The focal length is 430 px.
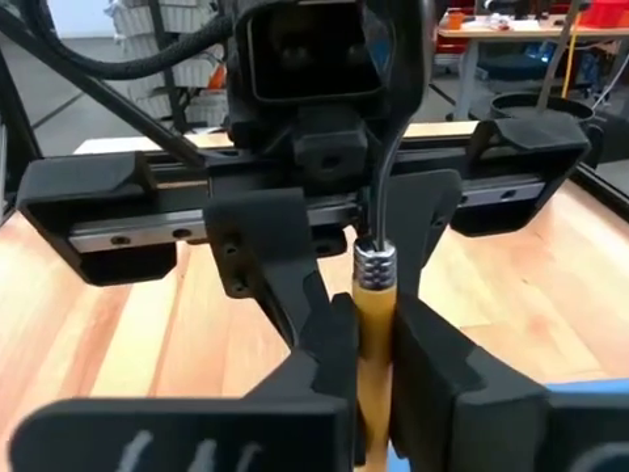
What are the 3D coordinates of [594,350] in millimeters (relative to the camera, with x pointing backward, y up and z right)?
(-315, -87, 213)

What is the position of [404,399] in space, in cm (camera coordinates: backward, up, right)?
(-7.9, -3.1, 1.7)

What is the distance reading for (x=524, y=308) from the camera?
0.35m

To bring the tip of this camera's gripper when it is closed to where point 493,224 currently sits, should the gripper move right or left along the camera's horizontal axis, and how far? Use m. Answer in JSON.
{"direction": "right", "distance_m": 0.063}

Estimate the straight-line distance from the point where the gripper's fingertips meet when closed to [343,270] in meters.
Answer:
0.29

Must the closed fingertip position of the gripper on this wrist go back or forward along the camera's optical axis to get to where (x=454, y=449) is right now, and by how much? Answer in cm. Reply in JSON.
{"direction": "back", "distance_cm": 5.2}

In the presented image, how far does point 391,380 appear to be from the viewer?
90 millimetres

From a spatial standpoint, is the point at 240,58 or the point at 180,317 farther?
the point at 180,317

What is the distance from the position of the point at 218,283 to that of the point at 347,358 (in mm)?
336

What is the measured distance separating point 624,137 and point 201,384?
118.69 inches

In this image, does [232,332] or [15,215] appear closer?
[232,332]

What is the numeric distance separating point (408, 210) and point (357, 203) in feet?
0.07

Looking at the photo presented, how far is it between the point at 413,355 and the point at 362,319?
0.066ft

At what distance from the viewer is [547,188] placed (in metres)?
0.16

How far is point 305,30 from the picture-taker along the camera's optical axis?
0.13m

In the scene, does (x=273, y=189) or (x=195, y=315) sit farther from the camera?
(x=195, y=315)

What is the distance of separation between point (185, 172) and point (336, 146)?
0.46 metres

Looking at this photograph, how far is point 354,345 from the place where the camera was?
75 millimetres

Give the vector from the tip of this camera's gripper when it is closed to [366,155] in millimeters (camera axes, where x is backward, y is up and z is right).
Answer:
(-28, 46, 3)

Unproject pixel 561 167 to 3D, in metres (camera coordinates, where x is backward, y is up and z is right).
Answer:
(-0.152, 0.025, 0.090)

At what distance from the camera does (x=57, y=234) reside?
13.6 centimetres

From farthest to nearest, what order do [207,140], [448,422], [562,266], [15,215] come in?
1. [207,140]
2. [15,215]
3. [562,266]
4. [448,422]

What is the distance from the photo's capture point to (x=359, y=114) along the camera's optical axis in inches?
5.50

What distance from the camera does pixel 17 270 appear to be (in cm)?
41.5

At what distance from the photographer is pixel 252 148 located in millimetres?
140

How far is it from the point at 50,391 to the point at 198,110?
2659 mm

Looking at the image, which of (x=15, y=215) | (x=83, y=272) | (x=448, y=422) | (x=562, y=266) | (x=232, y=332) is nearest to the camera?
(x=448, y=422)
